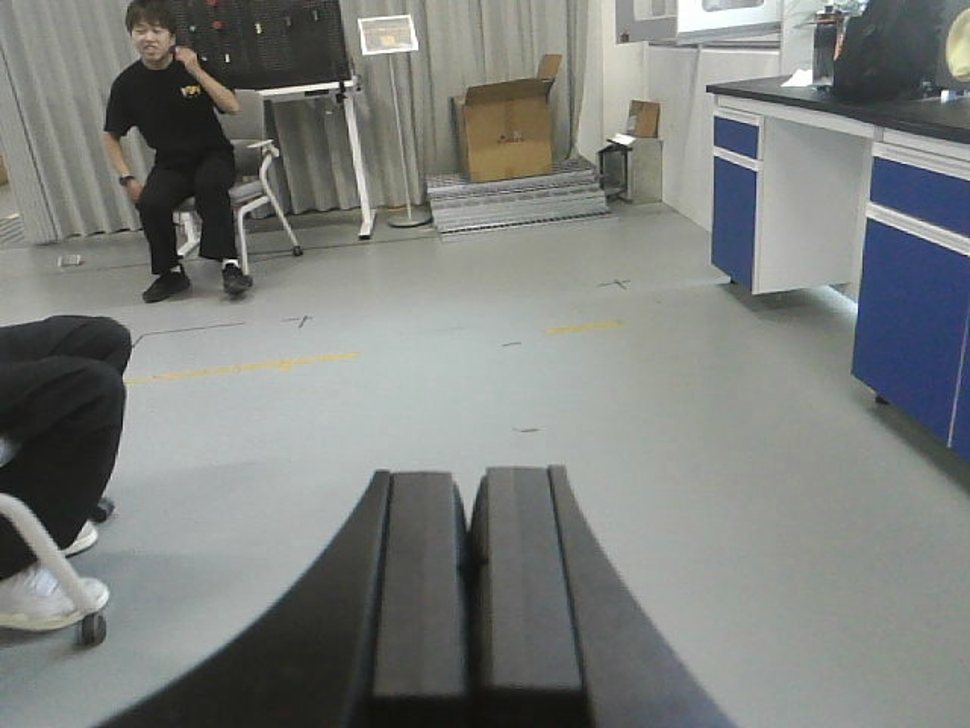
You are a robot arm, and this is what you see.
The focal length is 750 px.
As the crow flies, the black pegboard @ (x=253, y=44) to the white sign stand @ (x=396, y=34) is 751mm.
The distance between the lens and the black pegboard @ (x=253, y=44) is 3855mm.
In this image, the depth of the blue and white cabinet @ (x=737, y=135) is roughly 2560mm.
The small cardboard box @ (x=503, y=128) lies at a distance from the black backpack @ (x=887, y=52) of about 2590mm.
